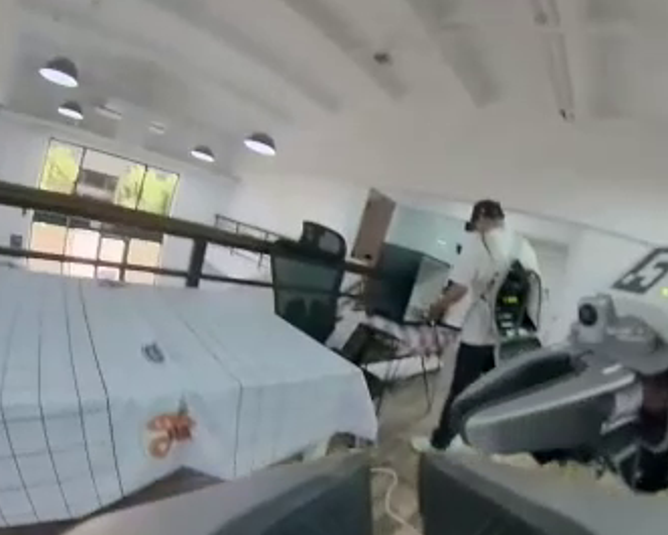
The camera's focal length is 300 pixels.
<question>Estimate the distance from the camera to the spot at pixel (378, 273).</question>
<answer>About 2.05 m from the camera.</answer>
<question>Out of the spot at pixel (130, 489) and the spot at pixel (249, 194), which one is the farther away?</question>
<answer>The spot at pixel (249, 194) is the farther one.</answer>
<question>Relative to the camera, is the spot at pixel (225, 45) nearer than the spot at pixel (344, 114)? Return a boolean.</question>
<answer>true</answer>
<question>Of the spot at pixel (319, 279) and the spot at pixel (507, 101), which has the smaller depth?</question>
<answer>The spot at pixel (319, 279) is nearer.</answer>
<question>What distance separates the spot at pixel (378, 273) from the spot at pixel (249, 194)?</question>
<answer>About 4.45 m.</answer>
